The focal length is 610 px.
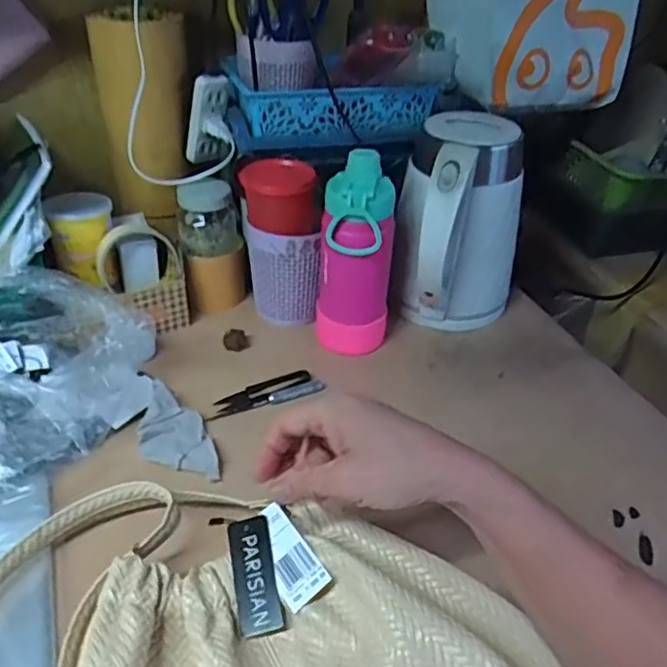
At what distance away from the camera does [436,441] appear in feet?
1.159

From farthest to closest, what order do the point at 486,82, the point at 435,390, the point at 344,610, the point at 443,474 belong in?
the point at 486,82 > the point at 435,390 > the point at 344,610 > the point at 443,474

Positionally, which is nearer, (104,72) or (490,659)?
(490,659)

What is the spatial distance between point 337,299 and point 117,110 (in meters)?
0.334

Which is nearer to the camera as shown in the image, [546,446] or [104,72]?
[546,446]

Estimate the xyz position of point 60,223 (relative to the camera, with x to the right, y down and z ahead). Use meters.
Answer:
(-0.289, -0.116, 0.650)

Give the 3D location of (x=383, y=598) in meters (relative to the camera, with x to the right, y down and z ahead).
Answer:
(0.030, 0.161, 0.373)

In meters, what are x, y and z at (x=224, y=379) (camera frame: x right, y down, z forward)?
(-0.123, 0.052, 0.691)

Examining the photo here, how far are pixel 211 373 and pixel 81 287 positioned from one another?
0.176 meters

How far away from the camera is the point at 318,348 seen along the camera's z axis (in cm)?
68.3

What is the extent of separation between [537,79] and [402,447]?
57.6 cm

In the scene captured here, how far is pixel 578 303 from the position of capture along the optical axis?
824 mm

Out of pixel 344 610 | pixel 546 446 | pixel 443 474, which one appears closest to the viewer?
pixel 443 474

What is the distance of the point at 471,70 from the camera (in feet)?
2.403

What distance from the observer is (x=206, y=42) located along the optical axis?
724 millimetres

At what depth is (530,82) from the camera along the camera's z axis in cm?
73.6

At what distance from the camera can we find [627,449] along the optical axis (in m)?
0.574

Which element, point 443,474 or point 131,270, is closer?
point 443,474

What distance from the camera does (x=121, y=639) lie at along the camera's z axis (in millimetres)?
359

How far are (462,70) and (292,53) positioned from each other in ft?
0.675

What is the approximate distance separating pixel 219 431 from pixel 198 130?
0.354 m

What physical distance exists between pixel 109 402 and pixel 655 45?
875 mm

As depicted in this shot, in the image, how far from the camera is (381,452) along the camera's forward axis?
0.348 metres
